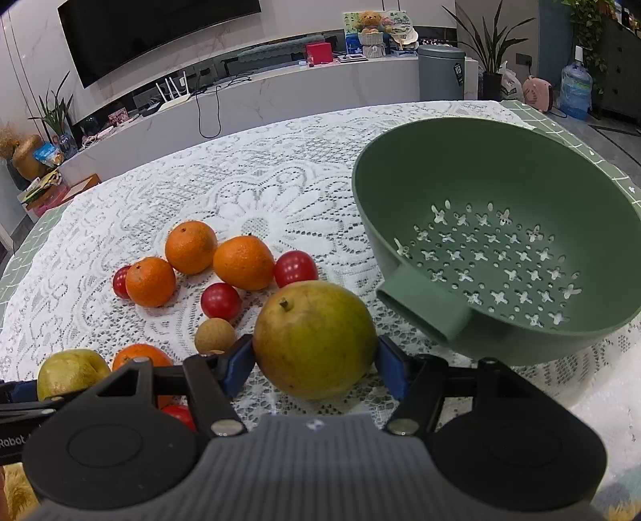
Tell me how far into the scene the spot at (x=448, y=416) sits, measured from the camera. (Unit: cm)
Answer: 13.3cm
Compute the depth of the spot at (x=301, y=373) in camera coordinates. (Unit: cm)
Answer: 12.4cm
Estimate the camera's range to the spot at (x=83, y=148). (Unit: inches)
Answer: 58.0in
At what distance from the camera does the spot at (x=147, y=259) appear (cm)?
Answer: 22.4cm
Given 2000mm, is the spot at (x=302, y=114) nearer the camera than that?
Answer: yes
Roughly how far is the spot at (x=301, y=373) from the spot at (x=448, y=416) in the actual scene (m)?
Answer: 0.083m
